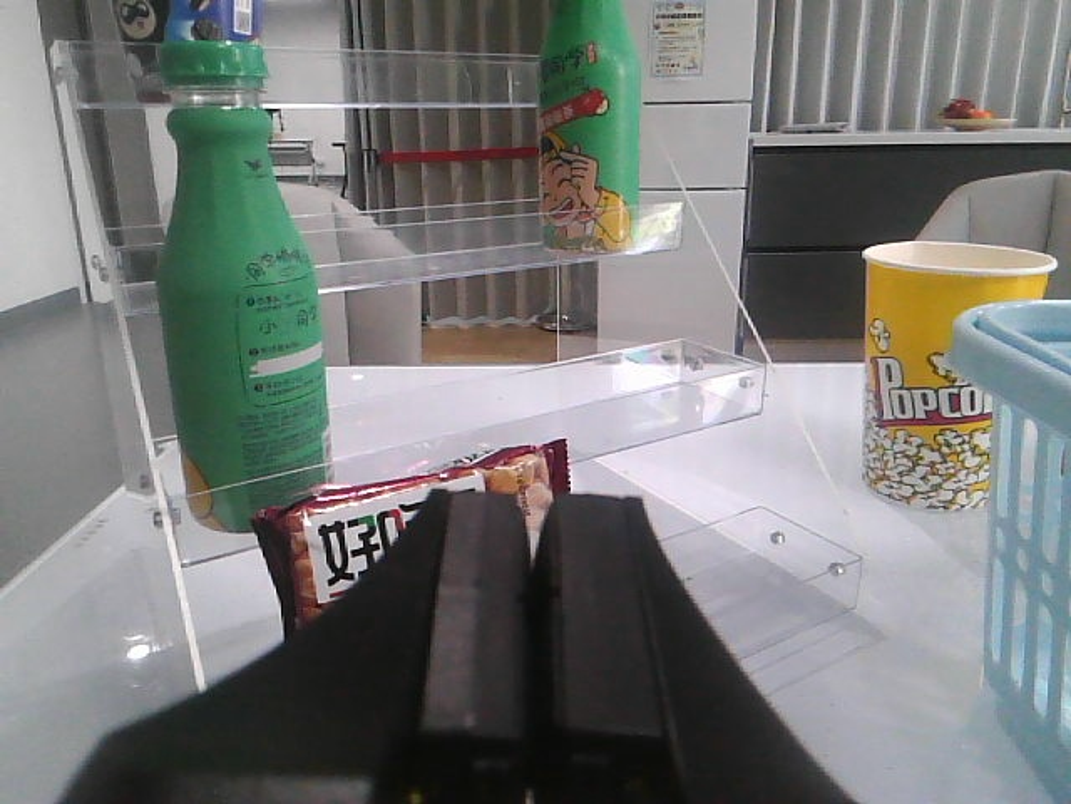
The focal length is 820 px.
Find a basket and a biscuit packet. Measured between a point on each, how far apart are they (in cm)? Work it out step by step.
Basket: at (1009, 344), depth ≈ 32.7 cm
Biscuit packet: at (322, 540), depth ≈ 32.6 cm
Difference in the image plane ≈ 28.3 cm
Depth difference = 32.7 − 32.6 = 0.1 cm
Straight-line distance = √(difference in the image plane² + depth difference²) = √(28.3² + 0.1²) = 28.3 cm
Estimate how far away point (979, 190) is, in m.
1.642
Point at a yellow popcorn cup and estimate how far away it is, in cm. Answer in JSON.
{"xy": [927, 419], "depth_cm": 56.7}
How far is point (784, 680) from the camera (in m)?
0.418
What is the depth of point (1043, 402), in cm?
28.9
